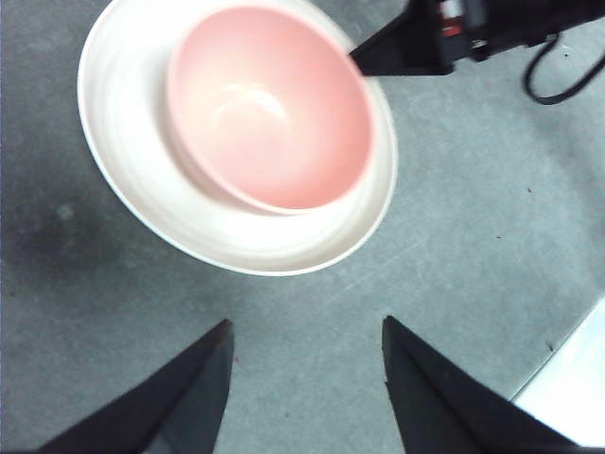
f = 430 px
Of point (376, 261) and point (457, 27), point (457, 27) is higher.
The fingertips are 18.1 cm off the table.
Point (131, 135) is 4.3 cm above the table.
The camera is 29.7 cm above the table.
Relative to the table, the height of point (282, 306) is 0.0 cm.
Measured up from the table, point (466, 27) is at 13.6 cm.
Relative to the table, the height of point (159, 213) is 3.9 cm.
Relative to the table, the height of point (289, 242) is 2.6 cm.
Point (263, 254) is 2.9 cm above the table.
